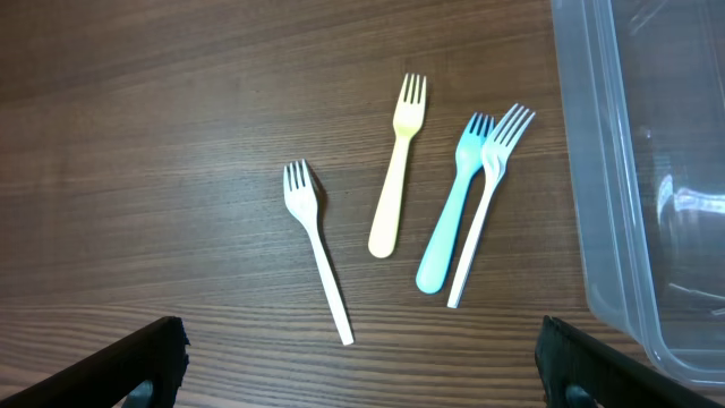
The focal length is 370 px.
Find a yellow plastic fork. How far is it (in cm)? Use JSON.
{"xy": [411, 101], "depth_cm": 32.6}
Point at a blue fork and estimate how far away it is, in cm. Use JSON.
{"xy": [438, 251], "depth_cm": 30.3}
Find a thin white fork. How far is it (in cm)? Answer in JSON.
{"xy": [300, 198], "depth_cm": 32.2}
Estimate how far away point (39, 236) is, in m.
0.386
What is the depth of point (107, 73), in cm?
39.9
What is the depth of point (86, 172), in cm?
38.5
